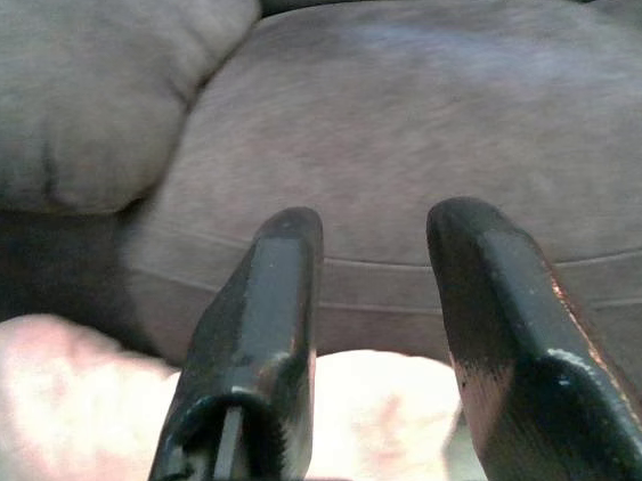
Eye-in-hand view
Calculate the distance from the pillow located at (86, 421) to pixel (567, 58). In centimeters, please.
51.8 cm.

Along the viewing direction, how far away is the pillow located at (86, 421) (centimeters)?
35.7 cm.

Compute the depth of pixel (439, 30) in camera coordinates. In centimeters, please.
48.7 cm.

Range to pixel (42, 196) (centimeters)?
28.7 cm.

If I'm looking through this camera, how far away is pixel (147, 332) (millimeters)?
393 mm.

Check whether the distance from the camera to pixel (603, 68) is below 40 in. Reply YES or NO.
YES.

